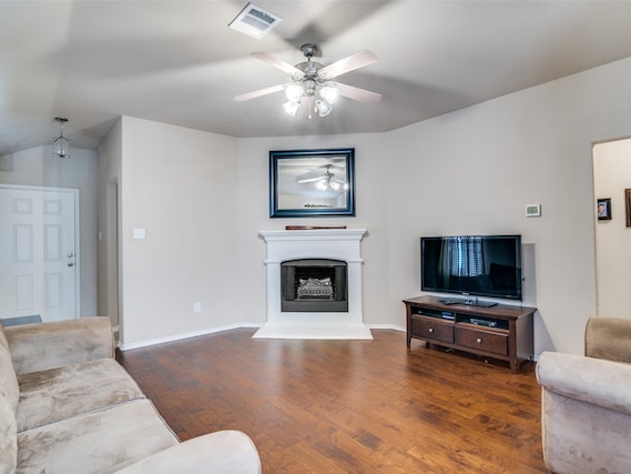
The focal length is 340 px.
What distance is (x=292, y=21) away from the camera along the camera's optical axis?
2114mm

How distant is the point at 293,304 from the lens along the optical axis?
436cm

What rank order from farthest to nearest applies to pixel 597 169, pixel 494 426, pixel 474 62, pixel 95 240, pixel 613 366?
pixel 95 240
pixel 597 169
pixel 474 62
pixel 494 426
pixel 613 366

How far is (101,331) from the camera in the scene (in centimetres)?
214

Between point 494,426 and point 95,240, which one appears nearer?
point 494,426

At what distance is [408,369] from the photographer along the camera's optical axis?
3027 millimetres

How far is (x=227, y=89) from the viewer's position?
3.08 metres

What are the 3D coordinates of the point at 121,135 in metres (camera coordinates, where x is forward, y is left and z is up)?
(3.69, 2.13, 1.10)

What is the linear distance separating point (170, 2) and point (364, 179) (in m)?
2.98

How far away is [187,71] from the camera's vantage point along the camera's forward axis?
8.97 ft

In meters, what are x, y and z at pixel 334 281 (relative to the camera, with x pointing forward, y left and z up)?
(4.44, -0.24, -0.58)

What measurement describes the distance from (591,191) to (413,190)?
5.65 ft

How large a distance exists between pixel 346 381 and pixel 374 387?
24 centimetres

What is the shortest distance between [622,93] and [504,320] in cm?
205

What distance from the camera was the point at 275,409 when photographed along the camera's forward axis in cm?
234

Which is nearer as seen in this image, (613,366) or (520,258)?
(613,366)

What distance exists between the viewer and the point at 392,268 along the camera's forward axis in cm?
433

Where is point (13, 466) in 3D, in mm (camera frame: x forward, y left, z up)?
(1018, 916, -697)

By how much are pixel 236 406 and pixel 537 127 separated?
11.5 feet

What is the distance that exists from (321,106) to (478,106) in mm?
1970

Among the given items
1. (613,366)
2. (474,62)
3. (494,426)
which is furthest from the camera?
(474,62)

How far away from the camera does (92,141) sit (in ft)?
14.9

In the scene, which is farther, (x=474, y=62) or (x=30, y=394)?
(x=474, y=62)
